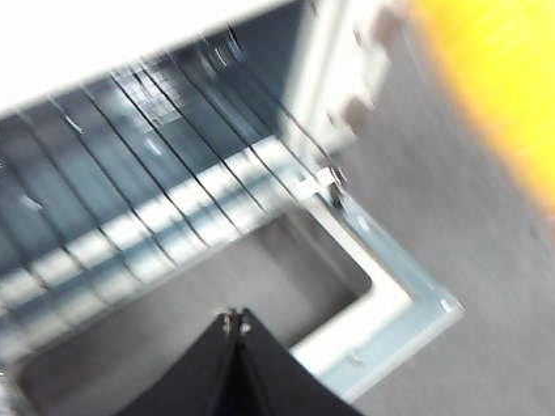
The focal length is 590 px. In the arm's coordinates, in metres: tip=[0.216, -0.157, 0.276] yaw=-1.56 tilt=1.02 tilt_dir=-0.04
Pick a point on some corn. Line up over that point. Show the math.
Corn: at (521, 51)
Where the gripper would land: below the image
Gap right in the image ≈ 0.084 m
Gap up in the image ≈ 0.094 m
Image right, in the arm's axes = (cos(yaw), sin(yaw)) = (cos(-1.56), sin(-1.56)) = (0.011, -1.000)
Image up, in the arm's axes = (-sin(yaw), cos(yaw)) = (1.000, 0.011)
Move = gap right × image right + gap up × image up = 0.084 × (0.011, -1.000) + 0.094 × (1.000, 0.011) = (0.095, -0.083) m
New position = tip + move = (0.216, -0.157) + (0.095, -0.083) = (0.311, -0.240) m
Distance to move = √(0.095² + (-0.083)²) = 0.126 m
Lined up before moving (within 0.02 m)? 0.126 ≥ 0.02, so no
